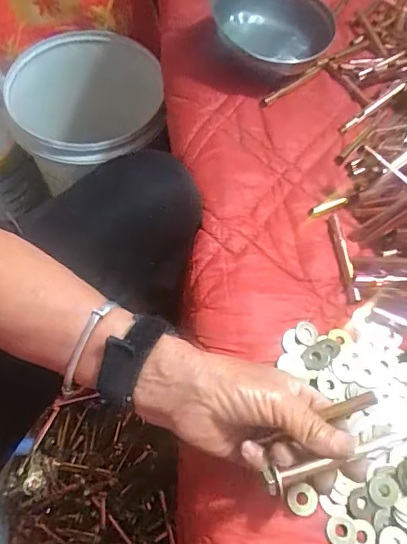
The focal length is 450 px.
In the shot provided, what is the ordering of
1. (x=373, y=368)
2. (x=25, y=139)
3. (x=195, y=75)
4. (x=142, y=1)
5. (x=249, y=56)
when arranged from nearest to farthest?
1. (x=373, y=368)
2. (x=249, y=56)
3. (x=195, y=75)
4. (x=25, y=139)
5. (x=142, y=1)

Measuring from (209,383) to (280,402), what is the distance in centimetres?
4.7

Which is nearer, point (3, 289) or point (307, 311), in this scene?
point (3, 289)

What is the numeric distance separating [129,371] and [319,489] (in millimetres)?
141

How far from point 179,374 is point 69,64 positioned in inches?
34.88

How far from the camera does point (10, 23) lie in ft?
2.665

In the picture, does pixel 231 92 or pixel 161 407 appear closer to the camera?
pixel 161 407

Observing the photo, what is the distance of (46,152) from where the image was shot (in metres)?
0.730

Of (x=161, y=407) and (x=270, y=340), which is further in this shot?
(x=270, y=340)

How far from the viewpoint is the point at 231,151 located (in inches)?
18.84

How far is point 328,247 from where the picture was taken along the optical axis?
0.431 m

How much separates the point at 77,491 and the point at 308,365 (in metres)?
0.400

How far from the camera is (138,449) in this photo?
24.49 inches

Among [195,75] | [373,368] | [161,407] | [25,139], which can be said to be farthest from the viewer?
[25,139]

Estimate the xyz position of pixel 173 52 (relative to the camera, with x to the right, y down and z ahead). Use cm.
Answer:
(-3.6, -27.1, 55.8)

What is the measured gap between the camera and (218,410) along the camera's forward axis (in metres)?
0.290

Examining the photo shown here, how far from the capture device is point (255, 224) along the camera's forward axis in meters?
0.438

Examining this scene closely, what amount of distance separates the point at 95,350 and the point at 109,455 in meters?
0.373

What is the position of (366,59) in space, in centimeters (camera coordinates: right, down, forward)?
(19.3, -25.1, 53.0)

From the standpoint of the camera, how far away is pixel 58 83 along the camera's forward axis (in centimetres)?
101.9

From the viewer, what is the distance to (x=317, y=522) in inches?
12.82

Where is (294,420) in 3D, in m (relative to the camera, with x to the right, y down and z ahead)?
(0.058, 0.094, 0.287)
